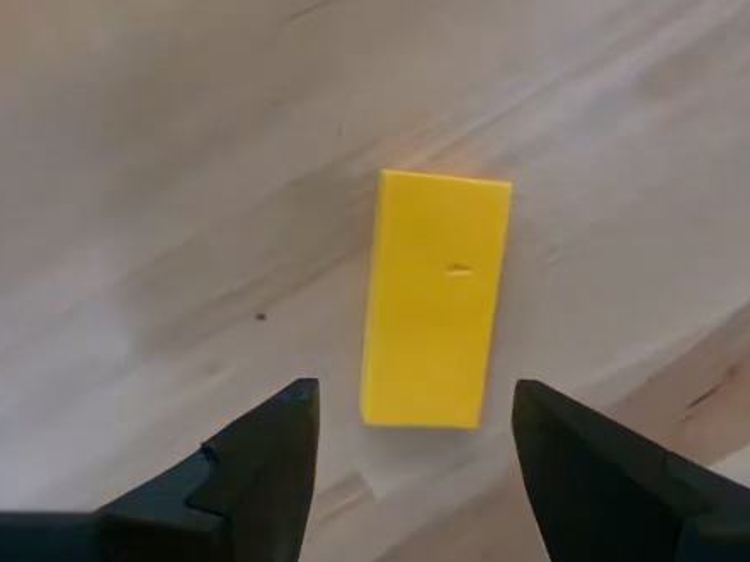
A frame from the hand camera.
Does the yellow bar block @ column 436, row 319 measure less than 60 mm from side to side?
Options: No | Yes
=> Yes
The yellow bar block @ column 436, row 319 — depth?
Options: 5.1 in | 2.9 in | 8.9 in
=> 5.1 in
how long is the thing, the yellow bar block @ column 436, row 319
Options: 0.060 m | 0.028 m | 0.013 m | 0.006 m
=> 0.060 m
